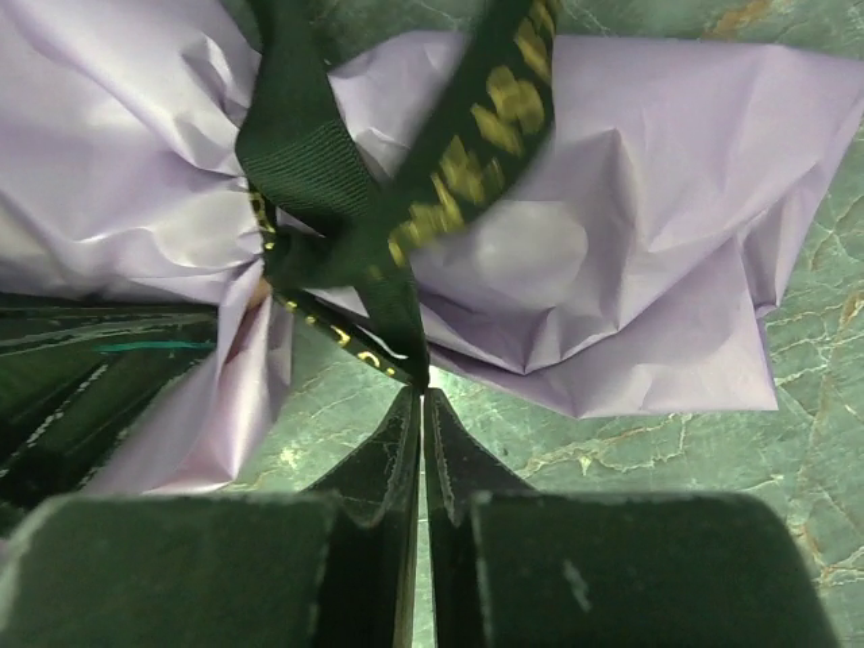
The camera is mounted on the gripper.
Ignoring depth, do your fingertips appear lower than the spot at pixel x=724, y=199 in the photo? Yes.
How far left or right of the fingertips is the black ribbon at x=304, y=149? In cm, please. 2.6 centimeters to the left.
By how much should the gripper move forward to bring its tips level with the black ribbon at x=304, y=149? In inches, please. 1.1 inches.
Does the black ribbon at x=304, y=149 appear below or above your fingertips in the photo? Above.
